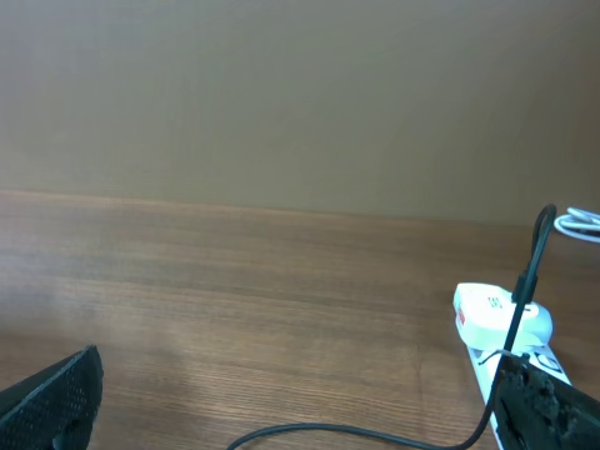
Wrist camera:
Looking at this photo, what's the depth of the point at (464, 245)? 55 centimeters
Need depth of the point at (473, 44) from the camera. 51 centimeters
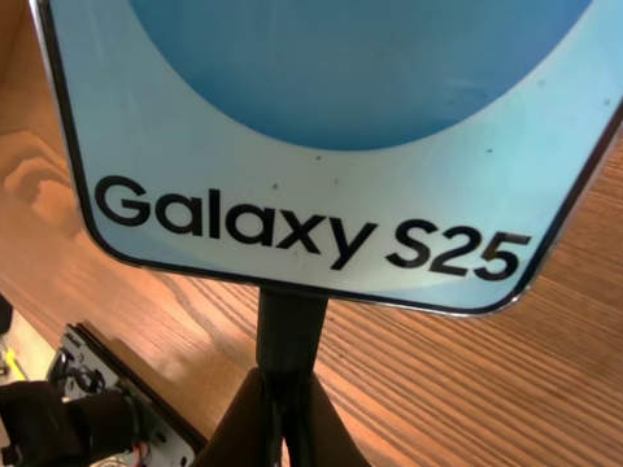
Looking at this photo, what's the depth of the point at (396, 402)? 33 centimeters
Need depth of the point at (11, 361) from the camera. 187 centimeters
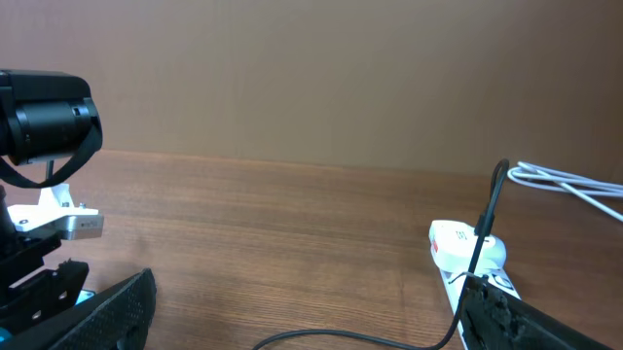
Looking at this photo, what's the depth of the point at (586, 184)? 55 centimeters
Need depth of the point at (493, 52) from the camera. 52 centimeters
